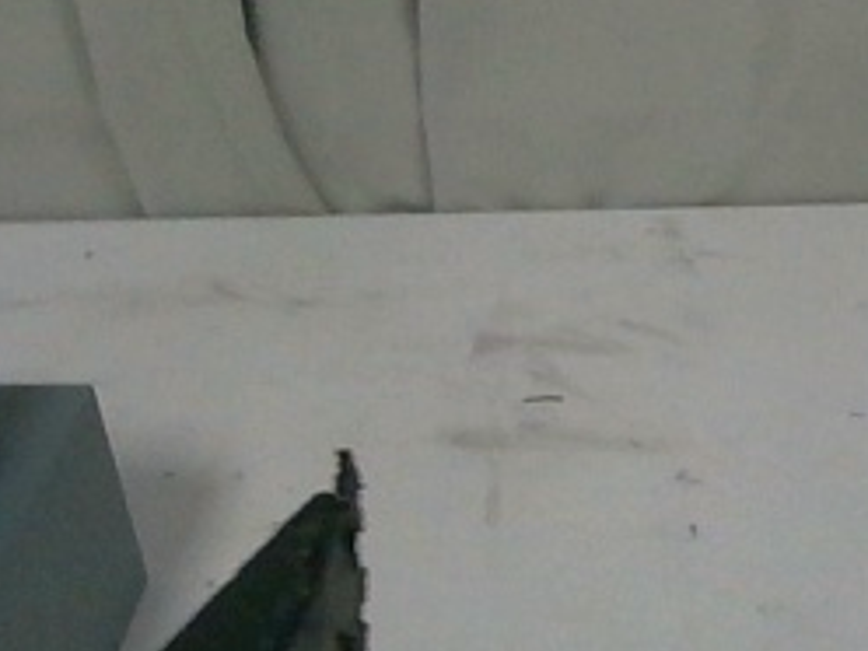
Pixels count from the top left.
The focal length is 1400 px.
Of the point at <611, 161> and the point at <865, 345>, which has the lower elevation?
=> It's the point at <865, 345>.
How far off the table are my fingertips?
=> The drop is 256 millimetres.
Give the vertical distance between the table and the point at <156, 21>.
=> Its height is 112 millimetres.
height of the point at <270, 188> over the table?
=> Its height is 21 millimetres.
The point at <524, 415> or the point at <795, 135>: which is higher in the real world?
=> It's the point at <795, 135>.
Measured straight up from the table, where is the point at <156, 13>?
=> Its height is 116 millimetres.
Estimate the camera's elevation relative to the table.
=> It's 326 millimetres up.
